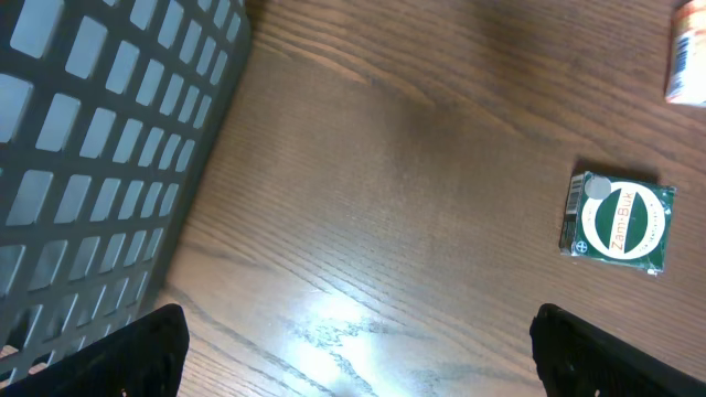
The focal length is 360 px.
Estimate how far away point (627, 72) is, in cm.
28.4
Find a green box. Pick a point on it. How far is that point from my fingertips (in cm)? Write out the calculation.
Where the fingertips would meet: at (351, 326), depth ~ 9.5 cm
Green box: at (619, 208), depth ~ 25.7 cm
Ahead = object depth - fingertip depth = 25.7 - 9.5 = 16.2 cm
Right of the fingertips ~ 19.2 cm
Down from the fingertips ~ -2.7 cm
Total distance = sqrt(ahead**2 + right**2 + down**2) = sqrt(16.2**2 + 19.2**2 + (-2.7)**2) = 25.3 cm
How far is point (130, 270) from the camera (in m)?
0.253
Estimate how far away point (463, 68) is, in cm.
30.0
